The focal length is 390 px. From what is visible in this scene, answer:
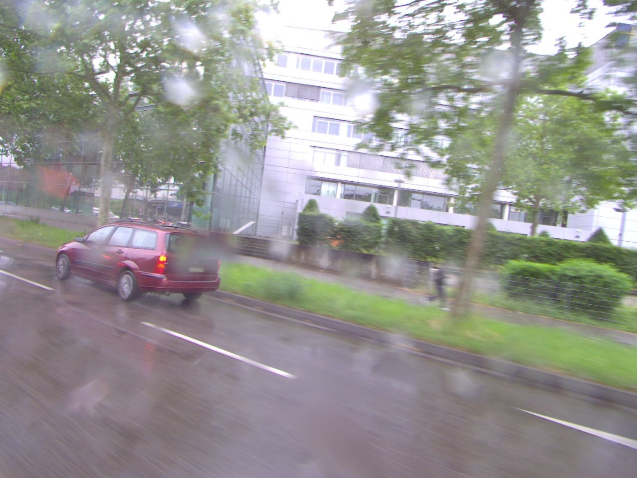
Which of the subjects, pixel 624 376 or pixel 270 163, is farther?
pixel 270 163

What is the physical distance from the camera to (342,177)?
50182mm

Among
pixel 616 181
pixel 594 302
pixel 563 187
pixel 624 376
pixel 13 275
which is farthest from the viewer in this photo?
pixel 563 187

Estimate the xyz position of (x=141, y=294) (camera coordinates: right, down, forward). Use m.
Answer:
(-3.28, 0.98, 7.30)

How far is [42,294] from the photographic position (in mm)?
7284

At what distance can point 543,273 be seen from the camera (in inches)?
599

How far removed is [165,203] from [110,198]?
40.3 feet

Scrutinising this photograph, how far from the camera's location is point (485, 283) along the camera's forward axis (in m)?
18.1

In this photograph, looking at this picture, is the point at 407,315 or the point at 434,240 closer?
the point at 407,315

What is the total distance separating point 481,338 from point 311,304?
3600 millimetres

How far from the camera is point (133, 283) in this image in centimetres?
751

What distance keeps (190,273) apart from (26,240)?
13.0m

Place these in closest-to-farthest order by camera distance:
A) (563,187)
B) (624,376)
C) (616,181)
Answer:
(624,376) < (616,181) < (563,187)

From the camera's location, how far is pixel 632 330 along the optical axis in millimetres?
12725

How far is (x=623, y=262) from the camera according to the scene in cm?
1926

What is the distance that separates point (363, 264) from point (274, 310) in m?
11.4

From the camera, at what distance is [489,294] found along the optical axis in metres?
17.6

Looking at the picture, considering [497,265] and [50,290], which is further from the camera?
[497,265]

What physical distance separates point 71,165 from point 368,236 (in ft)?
127

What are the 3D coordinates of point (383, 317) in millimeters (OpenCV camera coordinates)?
(1435, 1649, 8536)

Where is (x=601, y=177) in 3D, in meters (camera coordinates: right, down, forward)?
(5.21, -1.10, 7.17)

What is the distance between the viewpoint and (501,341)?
686 cm

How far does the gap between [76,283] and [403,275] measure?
1343cm
